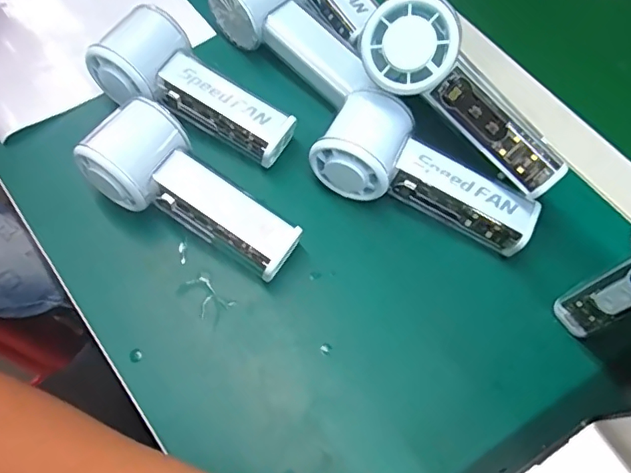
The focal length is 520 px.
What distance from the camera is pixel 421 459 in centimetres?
31.4

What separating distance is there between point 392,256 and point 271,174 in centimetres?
10.9

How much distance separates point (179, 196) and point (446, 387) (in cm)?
21.1

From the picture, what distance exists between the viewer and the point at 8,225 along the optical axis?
539mm

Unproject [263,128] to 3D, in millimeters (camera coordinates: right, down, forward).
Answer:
(-37, -77, 371)

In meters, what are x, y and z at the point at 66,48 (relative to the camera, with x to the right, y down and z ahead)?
(-0.198, -0.150, 0.406)

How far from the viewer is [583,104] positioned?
685 millimetres

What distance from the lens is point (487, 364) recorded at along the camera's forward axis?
1.136ft

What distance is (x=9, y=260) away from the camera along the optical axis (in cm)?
52.3

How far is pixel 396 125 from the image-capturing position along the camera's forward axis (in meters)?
0.36

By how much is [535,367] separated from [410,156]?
0.16 m

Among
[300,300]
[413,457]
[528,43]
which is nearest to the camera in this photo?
[413,457]

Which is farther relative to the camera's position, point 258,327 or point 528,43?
point 528,43

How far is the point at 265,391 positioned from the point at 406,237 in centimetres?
14.6

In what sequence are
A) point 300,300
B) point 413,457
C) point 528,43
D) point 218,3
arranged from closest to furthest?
1. point 413,457
2. point 300,300
3. point 218,3
4. point 528,43

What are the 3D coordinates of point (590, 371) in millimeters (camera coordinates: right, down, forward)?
(172, 85, 340)

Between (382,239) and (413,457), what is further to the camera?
(382,239)

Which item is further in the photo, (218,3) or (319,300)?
(218,3)

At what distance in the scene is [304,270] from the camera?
36.0 cm

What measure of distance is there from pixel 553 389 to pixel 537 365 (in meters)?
0.02

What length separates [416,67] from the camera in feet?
1.07

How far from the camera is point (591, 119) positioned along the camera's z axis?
2.249ft

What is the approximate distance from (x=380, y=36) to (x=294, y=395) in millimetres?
229
